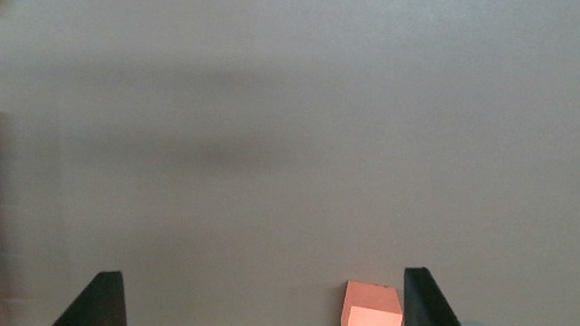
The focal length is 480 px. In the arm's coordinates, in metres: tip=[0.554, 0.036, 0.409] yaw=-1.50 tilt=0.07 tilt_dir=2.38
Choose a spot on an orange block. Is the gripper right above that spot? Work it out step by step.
Orange block: pixel (372, 318)
Spot straight below the gripper: (301, 96)
Error right in the picture ≈ 0.080 m
Error up in the picture ≈ -0.255 m
Picture right, in the arm's axes = (cos(yaw), sin(yaw)) = (cos(-1.50), sin(-1.50)) = (0.071, -0.997)
Picture up, in the arm's axes = (-sin(yaw), cos(yaw)) = (0.997, 0.071)
Move = error right × picture right + error up × picture up = 0.080 × (0.071, -0.997) + (-0.255) × (0.997, 0.071) = (-0.249, -0.098) m
New position = tip + move = (0.554, 0.036) + (-0.249, -0.098) = (0.305, -0.062) m
Length of the move = √((-0.249)² + (-0.098)²) = 0.268 m
Lined up (within 0.02 m)? 0.268 ≥ 0.02, so no
